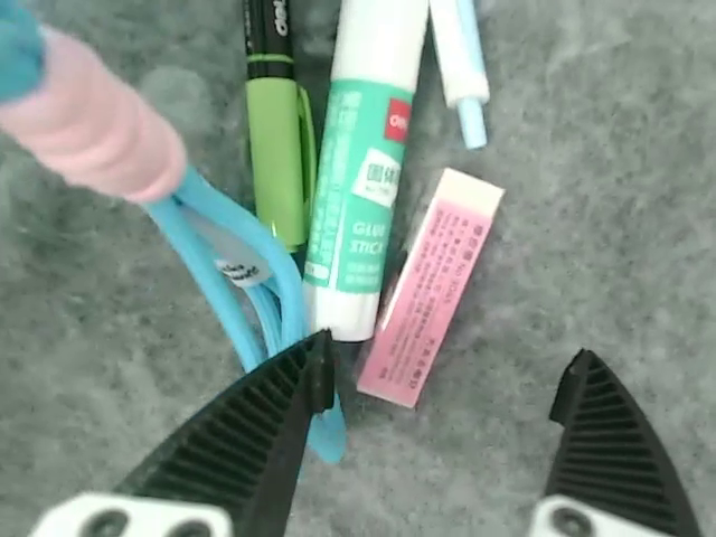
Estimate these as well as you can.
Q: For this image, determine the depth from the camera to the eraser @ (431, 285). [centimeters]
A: 13.2
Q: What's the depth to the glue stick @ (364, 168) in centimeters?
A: 12.1
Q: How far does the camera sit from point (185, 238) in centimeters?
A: 11.0
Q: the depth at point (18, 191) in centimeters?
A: 13.0
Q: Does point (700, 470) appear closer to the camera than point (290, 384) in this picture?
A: No.
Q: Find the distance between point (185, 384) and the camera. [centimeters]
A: 14.1
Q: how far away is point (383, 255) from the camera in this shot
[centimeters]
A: 12.9
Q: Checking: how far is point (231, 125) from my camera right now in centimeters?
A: 13.0
